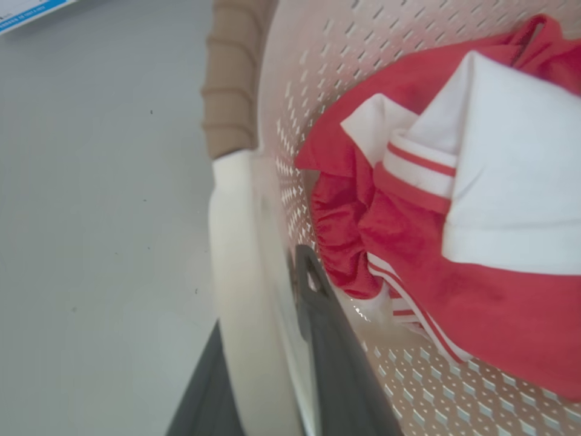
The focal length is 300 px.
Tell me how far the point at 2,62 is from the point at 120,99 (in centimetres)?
8.7

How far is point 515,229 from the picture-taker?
0.348 feet

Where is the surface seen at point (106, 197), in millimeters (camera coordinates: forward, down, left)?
(197, -14, 126)

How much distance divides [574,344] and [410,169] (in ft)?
0.332

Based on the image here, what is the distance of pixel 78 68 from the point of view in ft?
0.599

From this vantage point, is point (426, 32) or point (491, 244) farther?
point (426, 32)

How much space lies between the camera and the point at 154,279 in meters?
0.207

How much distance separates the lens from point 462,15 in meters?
0.129

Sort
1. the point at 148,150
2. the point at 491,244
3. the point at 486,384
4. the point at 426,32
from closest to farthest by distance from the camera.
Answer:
the point at 491,244, the point at 426,32, the point at 486,384, the point at 148,150

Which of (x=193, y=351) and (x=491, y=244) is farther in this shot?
(x=193, y=351)

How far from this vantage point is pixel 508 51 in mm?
150

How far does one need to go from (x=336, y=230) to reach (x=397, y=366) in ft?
0.328

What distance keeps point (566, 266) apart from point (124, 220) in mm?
235

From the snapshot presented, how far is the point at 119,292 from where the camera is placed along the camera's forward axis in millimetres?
208

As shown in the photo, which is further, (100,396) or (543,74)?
(100,396)

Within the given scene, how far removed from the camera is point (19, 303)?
21.0 cm

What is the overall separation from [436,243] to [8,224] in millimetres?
274

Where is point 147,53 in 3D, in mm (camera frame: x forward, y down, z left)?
(182, -106, 92)

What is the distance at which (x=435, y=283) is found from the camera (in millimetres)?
132

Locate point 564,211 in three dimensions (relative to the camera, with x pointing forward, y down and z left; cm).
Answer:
(10.1, -0.2, -9.7)

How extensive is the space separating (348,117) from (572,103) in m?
0.082

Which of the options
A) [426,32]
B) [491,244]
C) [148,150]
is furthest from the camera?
[148,150]

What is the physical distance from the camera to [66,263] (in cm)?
20.5
